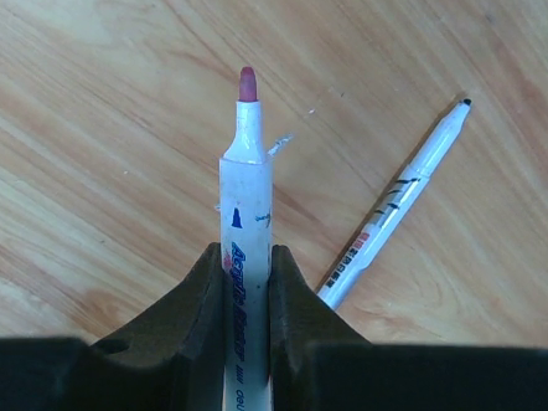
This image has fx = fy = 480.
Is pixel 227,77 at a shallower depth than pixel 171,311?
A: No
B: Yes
A

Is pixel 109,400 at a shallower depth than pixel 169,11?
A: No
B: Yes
B

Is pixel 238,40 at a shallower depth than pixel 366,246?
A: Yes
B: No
A

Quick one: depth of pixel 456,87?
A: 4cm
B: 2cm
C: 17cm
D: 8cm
C

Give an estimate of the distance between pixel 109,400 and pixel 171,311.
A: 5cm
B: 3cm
A

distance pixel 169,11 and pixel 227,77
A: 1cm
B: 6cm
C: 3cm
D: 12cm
C

